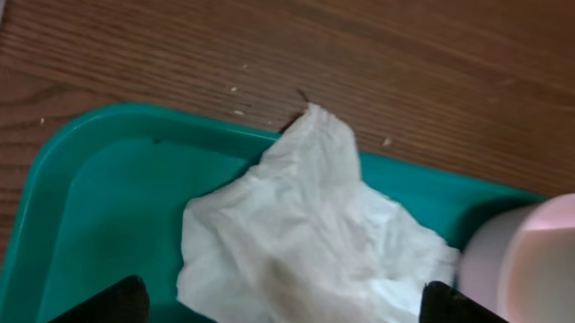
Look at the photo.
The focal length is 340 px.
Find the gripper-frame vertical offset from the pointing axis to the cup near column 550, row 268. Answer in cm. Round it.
Move 4 cm down.
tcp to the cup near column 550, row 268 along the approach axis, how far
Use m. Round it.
Roughly 0.05 m.
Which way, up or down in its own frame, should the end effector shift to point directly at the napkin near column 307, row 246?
Shift down.
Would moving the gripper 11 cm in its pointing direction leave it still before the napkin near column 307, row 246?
No.
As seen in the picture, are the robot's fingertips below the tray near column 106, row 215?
Yes.
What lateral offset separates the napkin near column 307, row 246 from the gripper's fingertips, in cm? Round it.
My estimate is 1 cm to the right.
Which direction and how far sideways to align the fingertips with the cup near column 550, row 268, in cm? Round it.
Roughly 12 cm to the right.
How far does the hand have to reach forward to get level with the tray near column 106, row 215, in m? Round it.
Looks like 0.08 m.
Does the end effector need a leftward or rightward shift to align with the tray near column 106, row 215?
Left, that's it.
